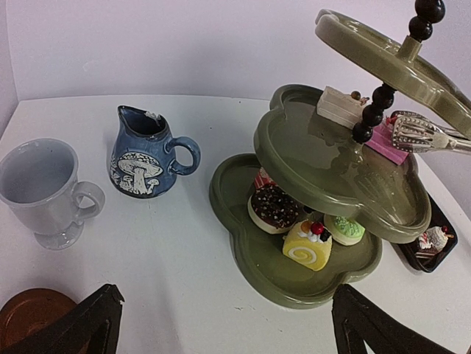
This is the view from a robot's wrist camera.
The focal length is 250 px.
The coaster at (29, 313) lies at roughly 6 in from the camera.
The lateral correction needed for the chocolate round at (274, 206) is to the right.
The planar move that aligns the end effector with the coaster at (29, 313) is 7 in left and 4 in down.
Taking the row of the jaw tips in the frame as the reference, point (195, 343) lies below it.
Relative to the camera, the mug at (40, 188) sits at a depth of 9 in.
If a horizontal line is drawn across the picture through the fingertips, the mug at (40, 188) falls above it.
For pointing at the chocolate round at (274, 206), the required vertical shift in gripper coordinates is down.
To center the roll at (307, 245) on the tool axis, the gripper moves 4 in right and 4 in down.
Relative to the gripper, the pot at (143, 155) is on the left.
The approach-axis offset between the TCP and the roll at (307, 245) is 6 in.
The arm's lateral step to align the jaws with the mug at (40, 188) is 8 in left.
